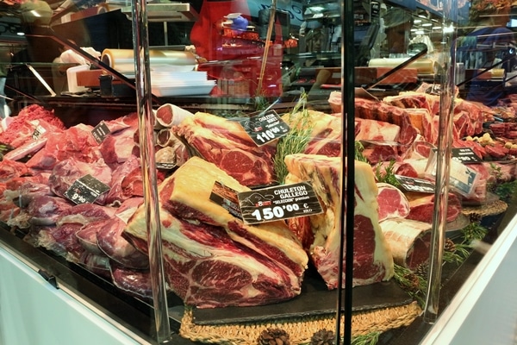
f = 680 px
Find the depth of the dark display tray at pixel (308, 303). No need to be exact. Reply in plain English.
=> The dark display tray at pixel (308, 303) has a depth from the camera of 96 centimetres.
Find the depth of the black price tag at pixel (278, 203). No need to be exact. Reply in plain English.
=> The black price tag at pixel (278, 203) has a depth from the camera of 102 centimetres.
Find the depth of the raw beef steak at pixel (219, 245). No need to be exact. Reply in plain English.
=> The raw beef steak at pixel (219, 245) has a depth from the camera of 98 centimetres.
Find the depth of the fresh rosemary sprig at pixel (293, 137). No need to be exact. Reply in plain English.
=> The fresh rosemary sprig at pixel (293, 137) has a depth from the camera of 128 centimetres.
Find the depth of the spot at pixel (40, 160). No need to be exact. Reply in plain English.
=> The spot at pixel (40, 160) has a depth from the camera of 163 centimetres.
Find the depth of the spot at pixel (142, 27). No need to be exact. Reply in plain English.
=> The spot at pixel (142, 27) has a depth from the camera of 83 centimetres.
